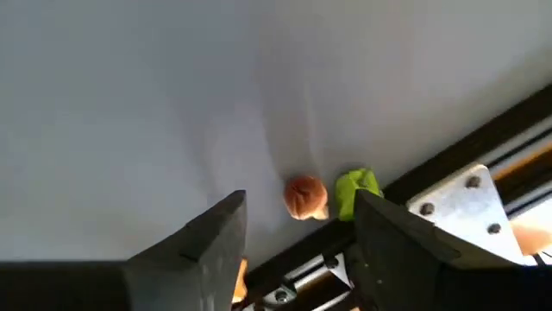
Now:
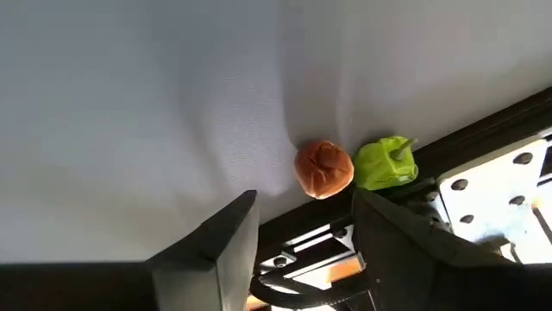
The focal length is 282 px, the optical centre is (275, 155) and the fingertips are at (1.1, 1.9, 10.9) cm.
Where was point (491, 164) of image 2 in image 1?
[448, 188]
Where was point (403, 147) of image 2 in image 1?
[365, 174]
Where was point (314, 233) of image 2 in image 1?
[309, 266]
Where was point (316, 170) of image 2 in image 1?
[296, 194]
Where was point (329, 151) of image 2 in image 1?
[307, 181]
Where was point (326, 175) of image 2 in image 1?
[304, 198]
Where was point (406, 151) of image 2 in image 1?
[369, 178]
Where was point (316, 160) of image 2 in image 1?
[297, 187]
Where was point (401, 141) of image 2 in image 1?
[362, 171]
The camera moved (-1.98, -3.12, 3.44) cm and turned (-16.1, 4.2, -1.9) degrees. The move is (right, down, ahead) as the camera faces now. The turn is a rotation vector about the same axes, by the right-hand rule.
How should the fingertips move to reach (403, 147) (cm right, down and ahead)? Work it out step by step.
Match in image 1: (365, 174)
Lens distortion: small
Without the rotation = (365, 174) rotated by (16.1, -4.2, 1.9) degrees = (345, 97)
Shift in x = 345 − 403 = -58 px
Pixels from centre = 345 − 275 = 70 px
Depth = (focal length × move right − pixels from centre × move ahead) / shift = (282 × (-1.98) − 70 × 3.44) / (-58) = (-558.36 − 240.8) / (-58) = -799.16 / (-58) = 13.8 cm
Right of the camera = (x − centre x) × depth / focal length = (403 − 275) × 13.8 / 282 = 6.3 cm
Down from the camera = (y − centre y) × depth / focal length = (147 − 155) × 13.8 / 282 = -0.4 cm
From the fingertips = (right, down, depth) − fingertips = (6.3, -0.4, 13.8) − (1.1, 1.9, 10.9) = (5.2, -2.3, 2.9) cm
Is that point where the fingertips would close? no
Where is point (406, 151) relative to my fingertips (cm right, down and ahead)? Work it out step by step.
Match in image 1: (369, 178)
Lens distortion: small
Without the rotation = (369, 178) rotated by (16.1, -4.2, 1.9) degrees = (348, 101)
Shift in x = 348 − 406 = -58 px
Pixels from centre = 348 − 275 = 73 px
Depth = (focal length × move right − pixels from centre × move ahead) / shift = (282 × (-1.98) − 73 × 3.44) / (-58) = (-558.36 − 251.12) / (-58) = -809.48 / (-58) = 14.0 cm
Right of the camera = (x − centre x) × depth / focal length = (406 − 275) × 14.0 / 282 = 6.5 cm
Down from the camera = (y − centre y) × depth / focal length = (151 − 155) × 14.0 / 282 = -0.2 cm
From the fingertips = (right, down, depth) − fingertips = (6.5, -0.2, 14.0) − (1.1, 1.9, 10.9) = (5.4, -2.1, 3.1) cm
Is that point where the fingertips would close? no
